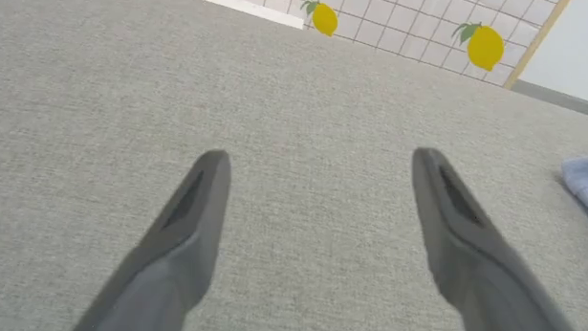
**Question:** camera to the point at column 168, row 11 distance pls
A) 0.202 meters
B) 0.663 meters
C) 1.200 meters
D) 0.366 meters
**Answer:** D

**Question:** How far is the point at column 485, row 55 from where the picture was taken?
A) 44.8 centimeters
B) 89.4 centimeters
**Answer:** B

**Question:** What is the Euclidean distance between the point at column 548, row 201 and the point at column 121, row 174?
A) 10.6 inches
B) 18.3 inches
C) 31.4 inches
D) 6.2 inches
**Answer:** A

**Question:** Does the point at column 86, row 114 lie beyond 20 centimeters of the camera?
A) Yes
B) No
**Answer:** A

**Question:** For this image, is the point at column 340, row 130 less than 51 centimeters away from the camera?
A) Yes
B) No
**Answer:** A

